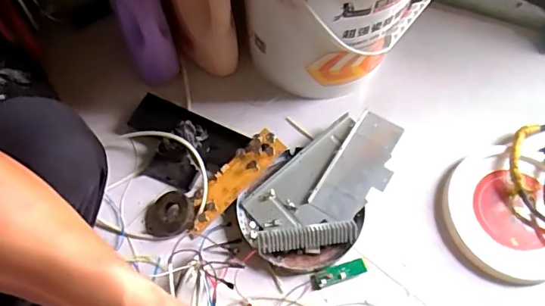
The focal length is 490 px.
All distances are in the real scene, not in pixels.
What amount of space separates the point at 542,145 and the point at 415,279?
34.6 centimetres

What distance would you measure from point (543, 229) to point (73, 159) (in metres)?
0.718

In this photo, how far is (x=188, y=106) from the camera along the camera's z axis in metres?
0.877

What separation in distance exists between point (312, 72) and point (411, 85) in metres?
0.209

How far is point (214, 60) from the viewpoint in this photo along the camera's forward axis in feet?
2.788

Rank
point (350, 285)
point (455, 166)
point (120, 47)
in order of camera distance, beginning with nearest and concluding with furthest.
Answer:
point (350, 285), point (455, 166), point (120, 47)

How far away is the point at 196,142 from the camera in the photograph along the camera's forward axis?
0.799 meters

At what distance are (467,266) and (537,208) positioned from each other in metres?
0.152

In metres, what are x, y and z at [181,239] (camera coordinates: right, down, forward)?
(-0.140, 0.133, 0.755)

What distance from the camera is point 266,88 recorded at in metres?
0.891

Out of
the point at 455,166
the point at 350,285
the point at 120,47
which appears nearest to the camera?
the point at 350,285

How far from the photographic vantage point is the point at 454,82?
926 mm

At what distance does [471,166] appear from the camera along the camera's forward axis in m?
0.826

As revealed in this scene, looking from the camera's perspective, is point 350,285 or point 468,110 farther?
point 468,110

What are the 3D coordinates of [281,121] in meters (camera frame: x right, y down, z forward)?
(0.015, -0.056, 0.875)

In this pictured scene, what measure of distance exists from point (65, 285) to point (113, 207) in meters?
0.501

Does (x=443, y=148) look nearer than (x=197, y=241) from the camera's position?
No

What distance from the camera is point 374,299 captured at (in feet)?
2.441

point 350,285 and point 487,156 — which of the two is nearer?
point 350,285

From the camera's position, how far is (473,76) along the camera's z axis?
930 mm

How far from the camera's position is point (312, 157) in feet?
2.671

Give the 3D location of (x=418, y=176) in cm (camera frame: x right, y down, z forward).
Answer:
(23.9, 3.9, 80.5)

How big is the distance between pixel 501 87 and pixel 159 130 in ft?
2.047
